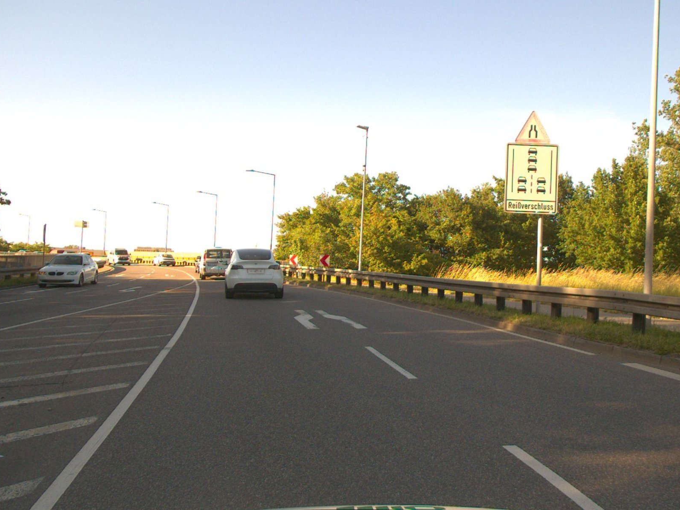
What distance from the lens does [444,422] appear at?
6.30m

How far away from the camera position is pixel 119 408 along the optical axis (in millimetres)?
6774

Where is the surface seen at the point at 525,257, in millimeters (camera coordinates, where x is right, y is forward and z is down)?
(17857, 65800, 196)

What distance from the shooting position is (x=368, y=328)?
14.1m

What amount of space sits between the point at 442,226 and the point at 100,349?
48.3m

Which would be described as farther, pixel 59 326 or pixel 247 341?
pixel 59 326

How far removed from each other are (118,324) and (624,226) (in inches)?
2112

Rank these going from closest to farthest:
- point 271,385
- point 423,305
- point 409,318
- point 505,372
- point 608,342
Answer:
point 271,385
point 505,372
point 608,342
point 409,318
point 423,305

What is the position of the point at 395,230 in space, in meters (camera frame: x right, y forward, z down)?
(4.15, 51.05, -1.74)

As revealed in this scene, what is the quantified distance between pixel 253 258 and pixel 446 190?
38.5 meters

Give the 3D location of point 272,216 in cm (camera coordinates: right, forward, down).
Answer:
(-612, 6243, -332)

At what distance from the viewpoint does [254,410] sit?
677cm

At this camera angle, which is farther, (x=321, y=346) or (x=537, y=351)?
(x=321, y=346)

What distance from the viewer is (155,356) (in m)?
10.3

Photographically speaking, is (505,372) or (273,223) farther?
(273,223)

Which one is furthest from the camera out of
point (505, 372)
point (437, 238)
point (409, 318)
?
point (437, 238)

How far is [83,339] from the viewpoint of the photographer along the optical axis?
1220cm

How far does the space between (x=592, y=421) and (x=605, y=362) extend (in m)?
3.67

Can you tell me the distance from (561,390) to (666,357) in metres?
2.66

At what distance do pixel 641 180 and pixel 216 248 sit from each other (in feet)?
123

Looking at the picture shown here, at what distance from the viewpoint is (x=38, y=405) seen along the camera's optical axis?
6906mm

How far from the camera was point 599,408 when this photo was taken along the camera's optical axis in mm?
6752

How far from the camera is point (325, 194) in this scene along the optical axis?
6028 cm
